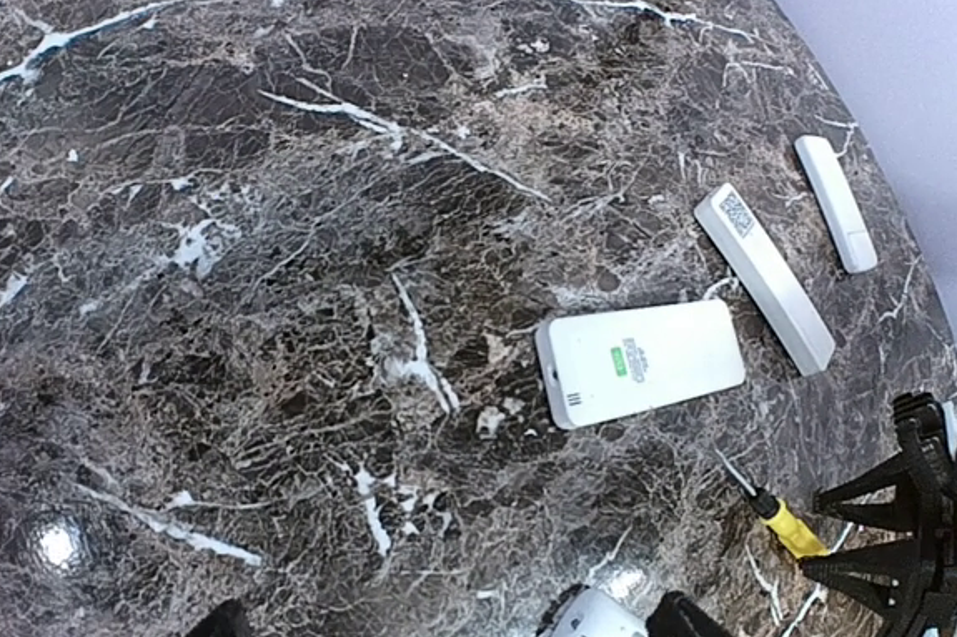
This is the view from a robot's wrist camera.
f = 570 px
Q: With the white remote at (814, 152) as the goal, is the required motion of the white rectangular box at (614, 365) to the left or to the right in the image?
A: right
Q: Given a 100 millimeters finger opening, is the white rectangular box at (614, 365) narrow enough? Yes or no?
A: yes
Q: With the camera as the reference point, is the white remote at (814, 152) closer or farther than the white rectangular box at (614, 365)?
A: farther
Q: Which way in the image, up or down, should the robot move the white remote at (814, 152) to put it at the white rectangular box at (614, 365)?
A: down
